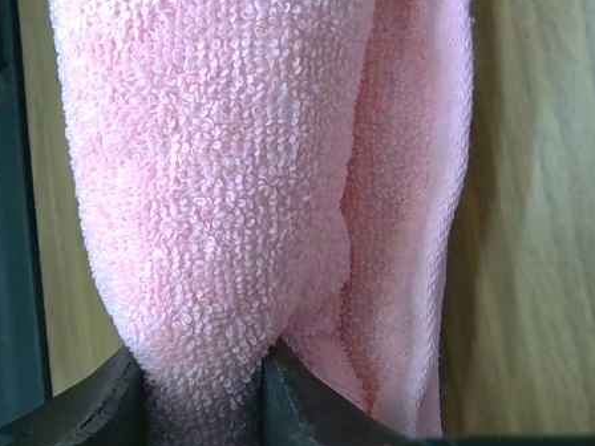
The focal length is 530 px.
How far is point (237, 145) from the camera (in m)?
0.096
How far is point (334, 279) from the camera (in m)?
0.130
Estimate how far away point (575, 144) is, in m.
0.101
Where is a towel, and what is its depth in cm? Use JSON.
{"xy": [267, 105], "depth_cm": 9.5}
